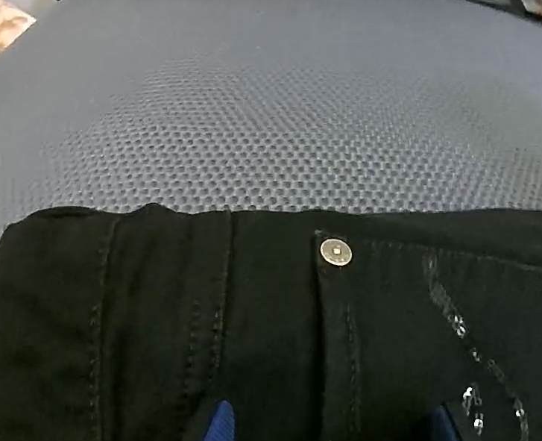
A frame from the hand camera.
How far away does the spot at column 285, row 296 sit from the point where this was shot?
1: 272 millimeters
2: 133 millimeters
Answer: 2
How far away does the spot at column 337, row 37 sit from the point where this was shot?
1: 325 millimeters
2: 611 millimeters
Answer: 1
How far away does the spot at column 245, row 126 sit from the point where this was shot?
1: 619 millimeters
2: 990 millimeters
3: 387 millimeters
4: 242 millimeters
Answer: 4
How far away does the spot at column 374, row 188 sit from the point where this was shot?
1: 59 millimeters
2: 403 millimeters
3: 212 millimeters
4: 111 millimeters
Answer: 3
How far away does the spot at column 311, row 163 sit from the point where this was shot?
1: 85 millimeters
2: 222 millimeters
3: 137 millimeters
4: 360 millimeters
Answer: 2
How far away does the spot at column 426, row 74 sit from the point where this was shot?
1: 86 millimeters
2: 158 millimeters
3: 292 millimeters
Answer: 3
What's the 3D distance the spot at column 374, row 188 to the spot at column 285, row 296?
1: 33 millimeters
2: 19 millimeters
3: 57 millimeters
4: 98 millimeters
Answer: 4
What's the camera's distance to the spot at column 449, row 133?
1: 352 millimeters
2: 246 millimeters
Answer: 2
